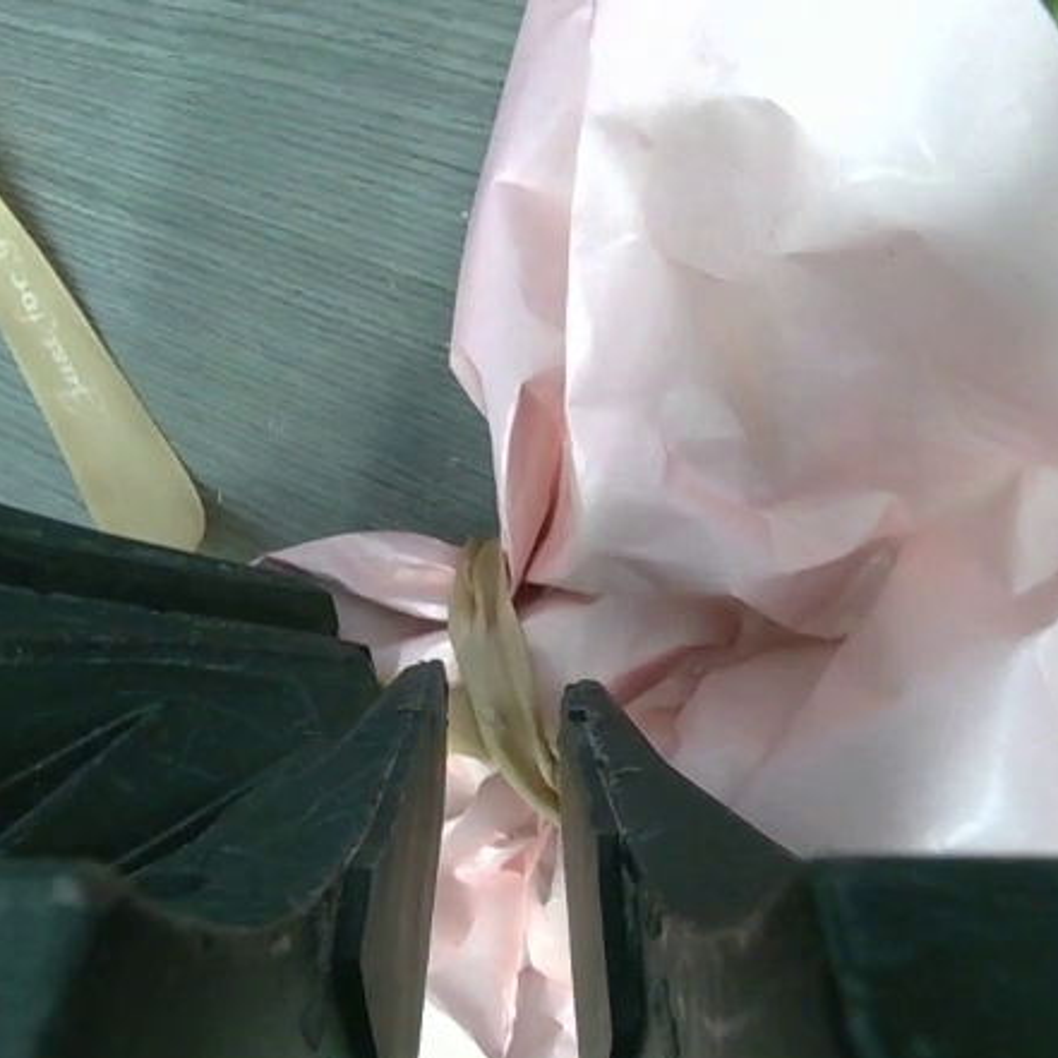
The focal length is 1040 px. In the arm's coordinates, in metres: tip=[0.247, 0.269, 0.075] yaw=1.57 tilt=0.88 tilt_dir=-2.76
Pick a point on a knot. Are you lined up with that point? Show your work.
Knot: pixel (502, 730)
Spot straight below the gripper: (521, 687)
Error right in the picture ≈ -0.003 m
Error up in the picture ≈ -0.007 m
Picture right, in the arm's axes = (cos(yaw), sin(yaw)) = (cos(1.57), sin(1.57)) = (0.001, 1.000)
Picture up, in the arm's axes = (-sin(yaw), cos(yaw)) = (-1.000, 0.001)
Move = error right × picture right + error up × picture up = -0.003 × (0.001, 1.000) + (-0.007) × (-1.000, 0.001) = (0.007, -0.003) m
Target = tip + move = (0.247, 0.269) + (0.007, -0.003) = (0.254, 0.266) m
Length of the move = √(0.007² + (-0.003)²) = 0.008 m
Lined up (within 0.02 m)? 0.008 < 0.02, so yes
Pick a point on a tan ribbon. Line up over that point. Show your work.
Tan ribbon: pixel (135, 485)
Spot straight below the gripper: (521, 687)
Error right in the picture ≈ -0.124 m
Error up in the picture ≈ 0.031 m
Picture right, in the arm's axes = (cos(yaw), sin(yaw)) = (cos(1.57), sin(1.57)) = (0.001, 1.000)
Picture up, in the arm's axes = (-sin(yaw), cos(yaw)) = (-1.000, 0.001)
Move = error right × picture right + error up × picture up = -0.124 × (0.001, 1.000) + 0.031 × (-1.000, 0.001) = (-0.031, -0.124) m
Target = tip + move = (0.247, 0.269) + (-0.031, -0.124) = (0.216, 0.145) m
Length of the move = √((-0.031)² + (-0.124)²) = 0.128 m
Lined up already (within 0.02 m)? 0.128 ≥ 0.02, so no
